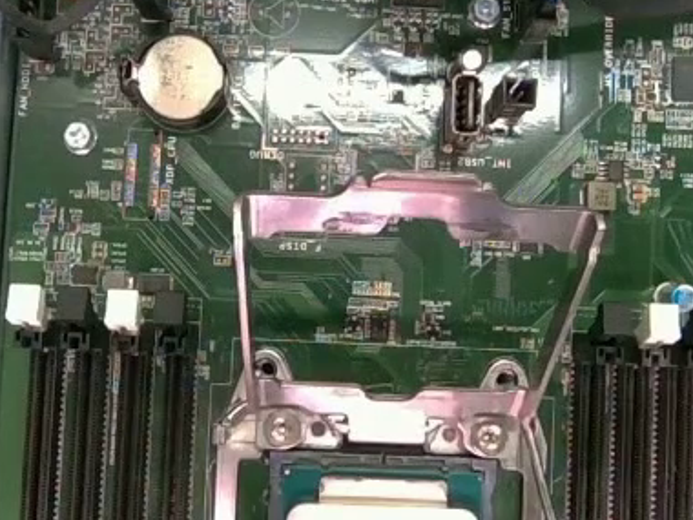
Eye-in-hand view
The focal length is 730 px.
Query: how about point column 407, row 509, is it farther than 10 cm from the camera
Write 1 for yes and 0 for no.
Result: 1
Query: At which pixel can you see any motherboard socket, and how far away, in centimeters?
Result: column 378, row 433, 16.1 cm
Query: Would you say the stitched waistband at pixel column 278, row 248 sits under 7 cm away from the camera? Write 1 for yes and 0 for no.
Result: Not in the image.
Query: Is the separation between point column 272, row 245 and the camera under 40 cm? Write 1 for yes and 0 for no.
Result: 1
